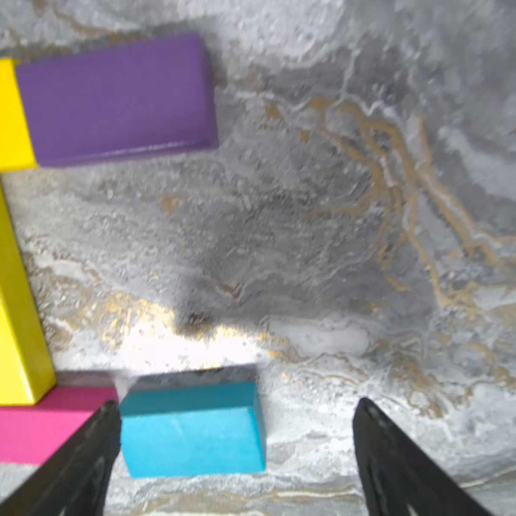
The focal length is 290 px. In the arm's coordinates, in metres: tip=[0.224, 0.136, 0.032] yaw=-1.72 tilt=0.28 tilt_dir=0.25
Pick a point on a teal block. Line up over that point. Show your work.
Teal block: at (192, 433)
Going straight down, the gripper lands at: (248, 366)
Gap right in the picture ≈ -0.021 m
Gap up in the picture ≈ -0.018 m
Picture right, in the arm's axes = (cos(yaw), sin(yaw)) = (cos(-1.72), sin(-1.72)) = (-0.149, -0.989)
Picture up, in the arm's axes = (-sin(yaw), cos(yaw)) = (0.989, -0.149)
Move = gap right * picture right + gap up * picture up = -0.021 * (-0.149, -0.989) + (-0.018) * (0.989, -0.149) = (-0.015, 0.023) m
Goal = tip + move = (0.224, 0.136) + (-0.015, 0.023) = (0.209, 0.159) m
Length of the move = sqrt((-0.015)^2 + 0.023^2) = 0.027 m
Lined up before the move (within 0.02 m)? 0.027 >= 0.02, so no
